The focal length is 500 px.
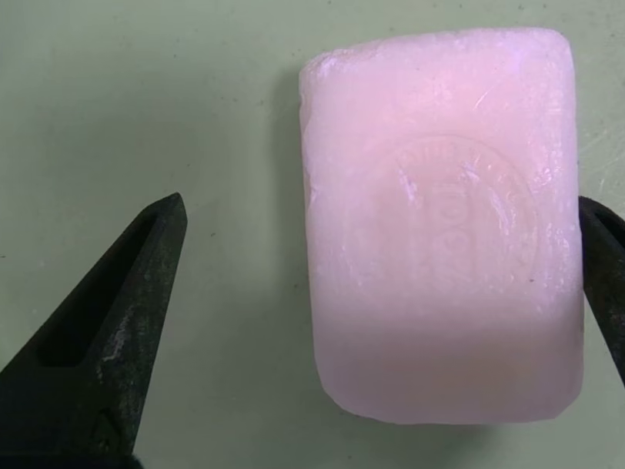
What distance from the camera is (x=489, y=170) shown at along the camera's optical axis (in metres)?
0.10

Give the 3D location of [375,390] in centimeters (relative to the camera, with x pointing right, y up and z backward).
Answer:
(1.4, -3.4, -10.7)

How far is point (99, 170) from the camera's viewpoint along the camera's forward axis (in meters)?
0.15

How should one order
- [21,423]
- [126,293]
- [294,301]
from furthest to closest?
[294,301] → [126,293] → [21,423]

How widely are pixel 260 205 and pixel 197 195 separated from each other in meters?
0.02

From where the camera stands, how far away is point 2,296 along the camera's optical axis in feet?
0.51

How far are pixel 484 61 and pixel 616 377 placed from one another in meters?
0.09

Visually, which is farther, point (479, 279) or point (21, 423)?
point (479, 279)

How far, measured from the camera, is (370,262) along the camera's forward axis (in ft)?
0.34

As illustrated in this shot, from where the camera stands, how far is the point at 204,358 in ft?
0.48

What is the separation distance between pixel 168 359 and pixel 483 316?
0.09 m

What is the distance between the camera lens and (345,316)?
0.11m

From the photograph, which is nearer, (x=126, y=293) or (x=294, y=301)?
(x=126, y=293)

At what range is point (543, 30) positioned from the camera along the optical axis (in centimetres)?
9.9

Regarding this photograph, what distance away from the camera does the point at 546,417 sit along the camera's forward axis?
4.07 inches

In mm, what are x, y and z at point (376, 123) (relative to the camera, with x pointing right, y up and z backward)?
(13, 23, -103)

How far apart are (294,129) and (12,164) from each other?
8.8 centimetres

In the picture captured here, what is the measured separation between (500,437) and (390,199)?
7.5 cm

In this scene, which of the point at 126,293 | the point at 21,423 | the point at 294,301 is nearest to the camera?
the point at 21,423

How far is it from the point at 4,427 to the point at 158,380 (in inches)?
3.32

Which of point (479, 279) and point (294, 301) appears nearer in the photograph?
point (479, 279)

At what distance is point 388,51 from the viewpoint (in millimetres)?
103

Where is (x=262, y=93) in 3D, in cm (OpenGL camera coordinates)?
(-1.4, 3.9, -13.7)
